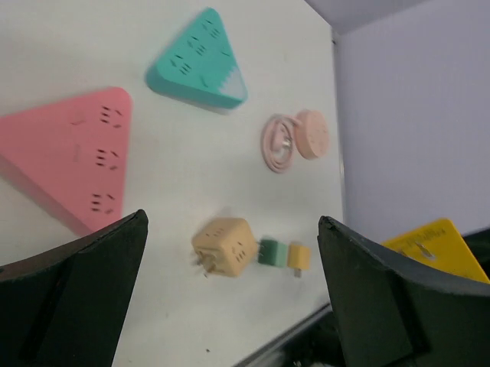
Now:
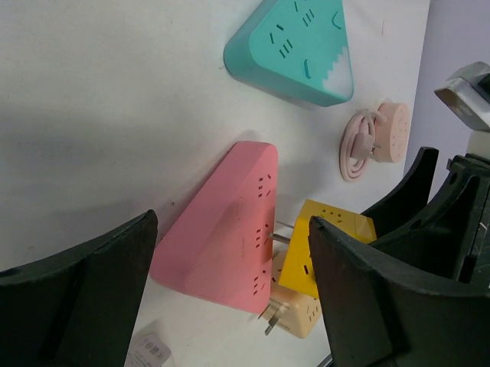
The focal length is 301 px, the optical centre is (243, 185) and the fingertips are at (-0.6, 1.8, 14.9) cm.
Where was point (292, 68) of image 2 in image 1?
[191, 81]
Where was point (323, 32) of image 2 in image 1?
[214, 58]
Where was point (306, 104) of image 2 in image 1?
[221, 111]
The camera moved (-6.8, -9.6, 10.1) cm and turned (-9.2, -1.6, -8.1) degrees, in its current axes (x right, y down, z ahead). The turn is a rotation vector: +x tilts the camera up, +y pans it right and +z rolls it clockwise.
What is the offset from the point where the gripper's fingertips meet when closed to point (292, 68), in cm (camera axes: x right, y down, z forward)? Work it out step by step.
Match in image 1: (191, 81)
Lens distortion: small
Corrected for the turn = (191, 81) rotated by (9.2, 1.6, 8.1) degrees = (216, 18)
Parallax in x = 216 − 292 = -76 px
Pixels from centre = 216 − 243 = -27 px
Depth = (focal length × move right − pixels from centre × move ahead) / parallax = (301 × (-6.8) − (-27) × 10.1) / (-76) = (-2046.8 − (-272.7)) / (-76) = -1774.1 / (-76) = 23.3 cm
Right of the camera = (x − centre x) × depth / focal length = (292 − 243) × 23.3 / 301 = 3.8 cm
Down from the camera = (y − centre y) × depth / focal length = (68 − 185) × 23.3 / 301 = -9.1 cm
Offset = (right, down, depth) − fingertips = (3.8, -9.1, 23.3) − (-0.6, 1.8, 14.9) = (4.4, -10.9, 8.4) cm
Between the fingers? no
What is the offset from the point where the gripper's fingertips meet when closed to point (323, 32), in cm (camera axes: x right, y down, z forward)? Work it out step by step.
Match in image 1: (214, 58)
Lens distortion: small
Corrected for the turn = (214, 58) rotated by (9.2, 1.6, 8.1) degrees = (244, -6)
Parallax in x = 244 − 323 = -79 px
Pixels from centre = 244 − 243 = 1 px
Depth = (focal length × move right − pixels from centre × move ahead) / parallax = (301 × (-6.8) − 1 × 10.1) / (-79) = (-2046.8 − 10.1) / (-79) = -2056.9 / (-79) = 26.0 cm
Right of the camera = (x − centre x) × depth / focal length = (323 − 243) × 26.0 / 301 = 6.9 cm
Down from the camera = (y − centre y) × depth / focal length = (32 − 185) × 26.0 / 301 = -13.2 cm
Offset = (right, down, depth) − fingertips = (6.9, -13.2, 26.0) − (-0.6, 1.8, 14.9) = (7.5, -15.0, 11.1) cm
Between the fingers? no
